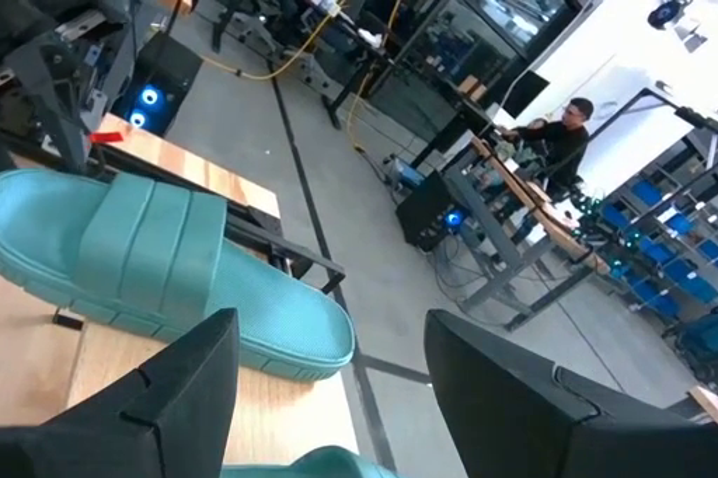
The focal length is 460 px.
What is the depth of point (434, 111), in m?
4.622
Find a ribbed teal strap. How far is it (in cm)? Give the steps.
Location: (154, 231)
Opposite edges: (85, 229), (215, 266)
Span in pixels = sqrt((215 - 85)**2 + (266 - 229)**2) = 135 px
True span ~ 7.0 cm
Distance = focal length * true span / span in pixels = 460 * 7.0 / 135 = 23.9 cm
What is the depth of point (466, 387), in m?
0.088
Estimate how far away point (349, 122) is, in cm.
456.8
